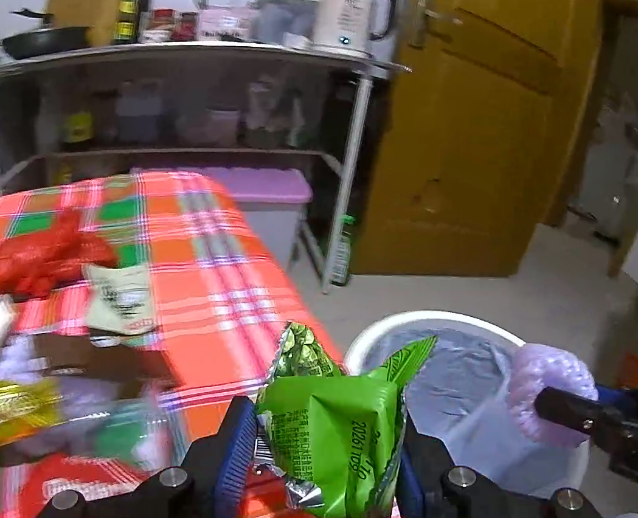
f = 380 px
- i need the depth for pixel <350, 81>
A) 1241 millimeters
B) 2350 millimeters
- A
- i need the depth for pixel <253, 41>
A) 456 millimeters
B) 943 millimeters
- B
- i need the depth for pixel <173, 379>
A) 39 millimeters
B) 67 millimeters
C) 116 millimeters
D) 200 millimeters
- D
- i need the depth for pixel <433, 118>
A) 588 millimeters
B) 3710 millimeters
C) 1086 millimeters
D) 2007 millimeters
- C
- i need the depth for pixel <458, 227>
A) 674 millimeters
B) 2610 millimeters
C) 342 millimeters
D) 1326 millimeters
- D
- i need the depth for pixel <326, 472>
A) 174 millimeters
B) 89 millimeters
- B
